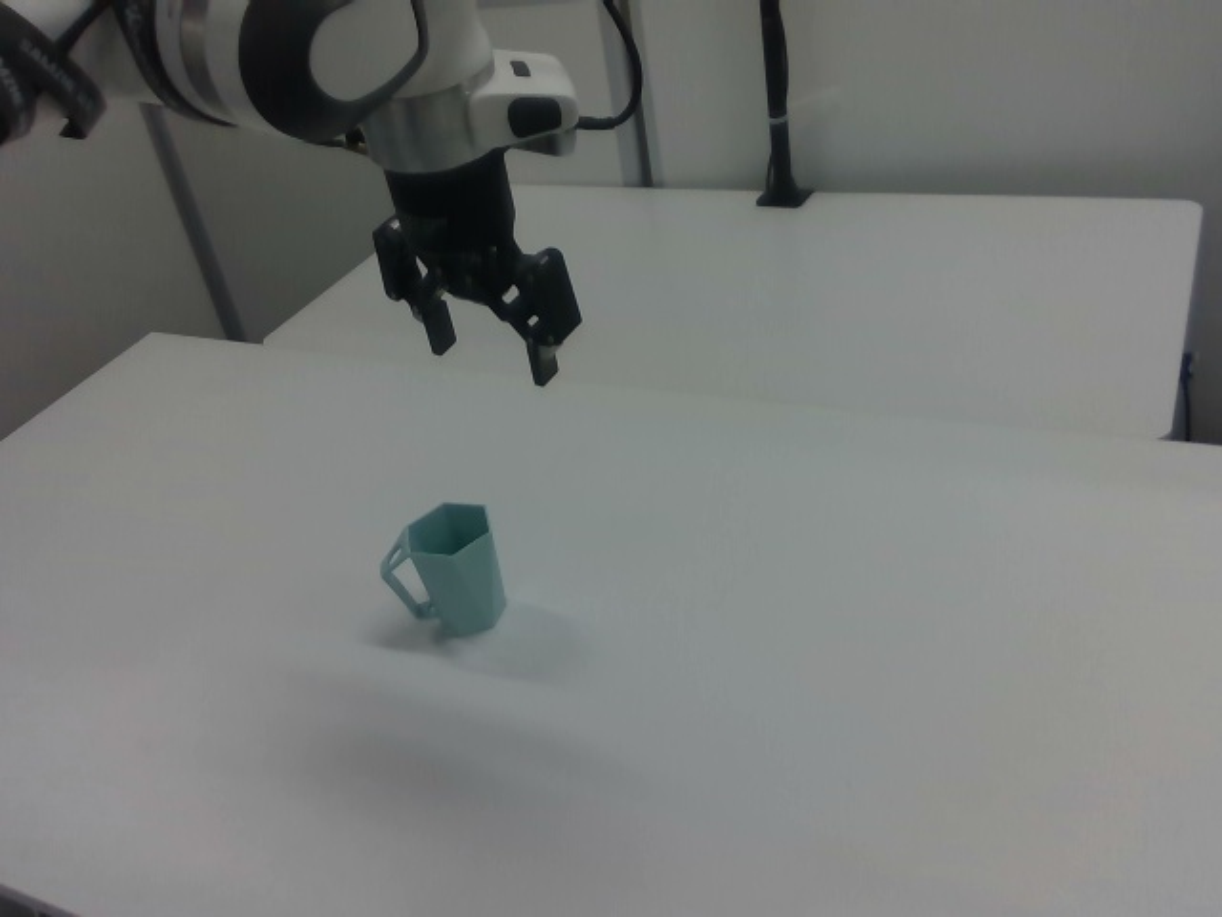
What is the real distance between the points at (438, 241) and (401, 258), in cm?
9.1
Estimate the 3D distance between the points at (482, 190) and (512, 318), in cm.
9.2
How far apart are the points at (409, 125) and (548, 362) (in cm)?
18.9
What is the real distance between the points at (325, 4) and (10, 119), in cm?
16.6
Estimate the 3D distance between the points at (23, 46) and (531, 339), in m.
0.331
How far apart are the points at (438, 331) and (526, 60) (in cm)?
20.7
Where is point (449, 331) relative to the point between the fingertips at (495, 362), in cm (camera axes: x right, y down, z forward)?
-3.5, -2.4, 1.7
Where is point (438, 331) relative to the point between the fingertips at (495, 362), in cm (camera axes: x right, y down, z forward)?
-4.2, -2.2, 0.5
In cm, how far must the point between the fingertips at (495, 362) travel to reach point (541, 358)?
5.5
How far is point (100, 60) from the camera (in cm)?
60.1
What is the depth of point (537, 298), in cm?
73.6
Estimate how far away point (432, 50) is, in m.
0.633
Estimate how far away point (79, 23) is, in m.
0.587
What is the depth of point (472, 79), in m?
0.657
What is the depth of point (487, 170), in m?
0.700
